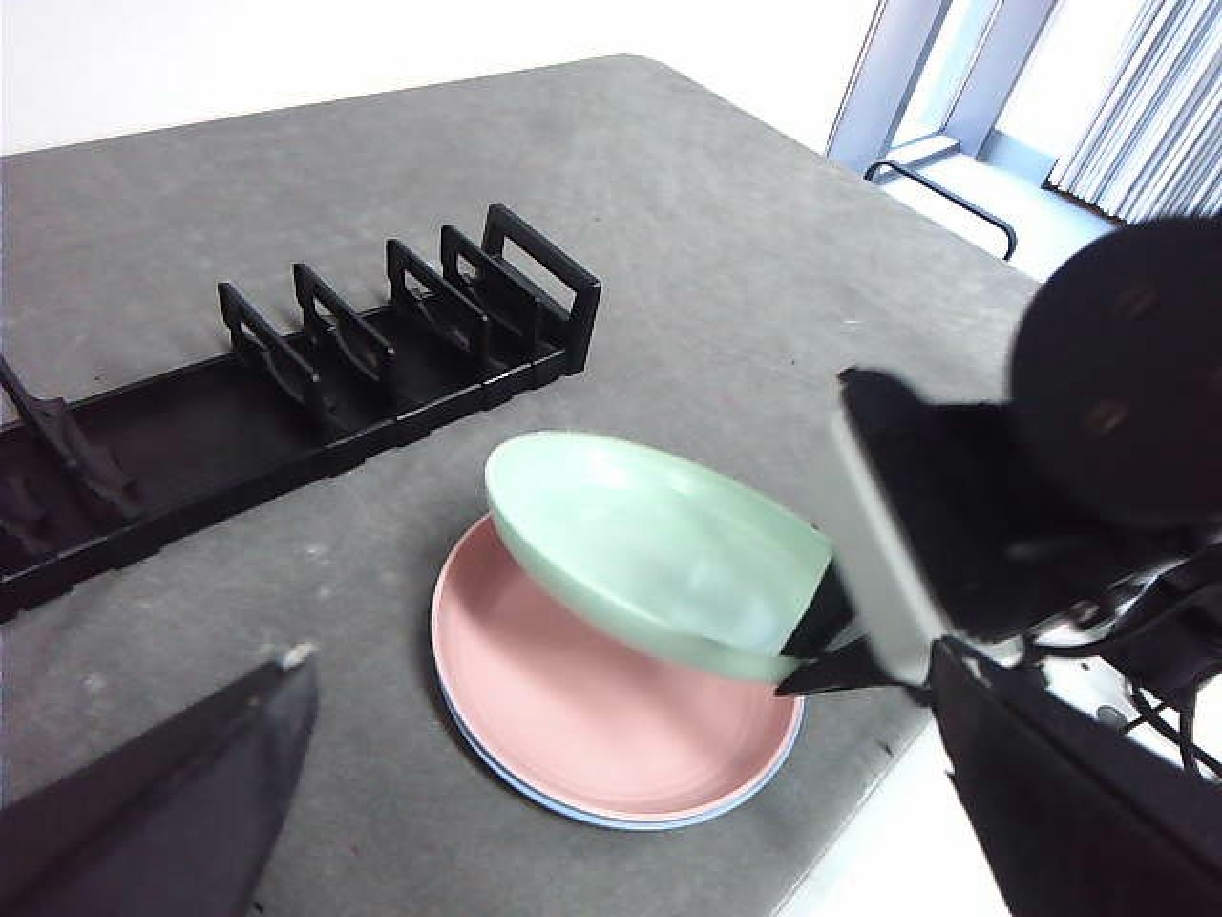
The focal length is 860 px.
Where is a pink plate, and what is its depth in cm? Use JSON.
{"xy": [621, 734], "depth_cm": 44.7}
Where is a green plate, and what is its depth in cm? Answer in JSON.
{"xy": [680, 562], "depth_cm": 46.4}
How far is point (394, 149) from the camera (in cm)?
84.4
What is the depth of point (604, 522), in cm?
47.3
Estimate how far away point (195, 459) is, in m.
0.514
